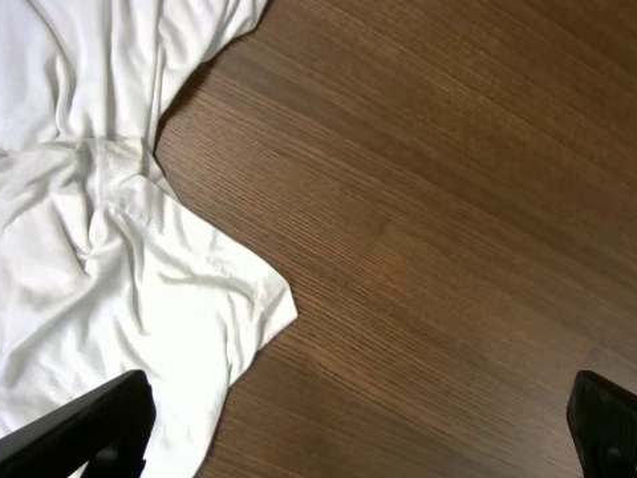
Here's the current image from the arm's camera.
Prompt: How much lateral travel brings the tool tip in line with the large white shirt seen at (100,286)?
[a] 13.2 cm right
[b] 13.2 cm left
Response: b

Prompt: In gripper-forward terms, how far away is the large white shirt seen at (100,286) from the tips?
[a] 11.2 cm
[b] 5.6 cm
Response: a

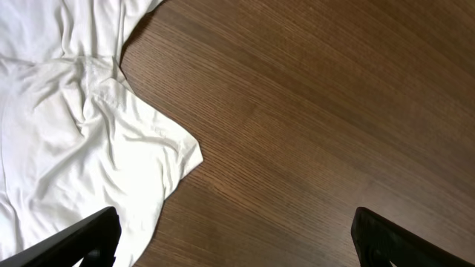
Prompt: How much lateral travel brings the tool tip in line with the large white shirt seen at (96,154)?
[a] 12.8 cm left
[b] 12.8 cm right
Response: a

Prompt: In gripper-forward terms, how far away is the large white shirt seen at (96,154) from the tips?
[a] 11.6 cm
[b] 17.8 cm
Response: a

